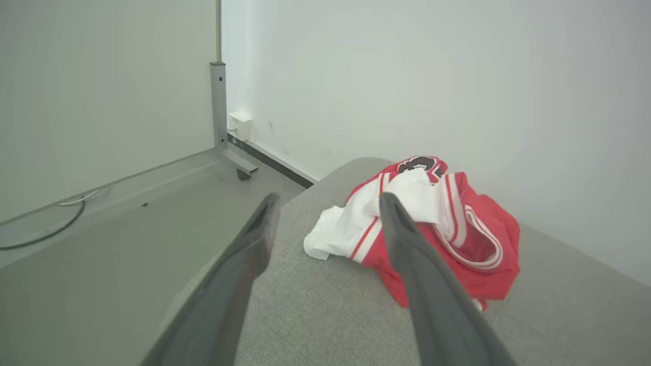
In this image, the depth of the spot at pixel x=538, y=157 is roughly 522mm.
In this image, the depth of the spot at pixel x=575, y=82 is roughly 447mm.
In this image, the depth of the spot at pixel x=272, y=168 is roughly 984mm.
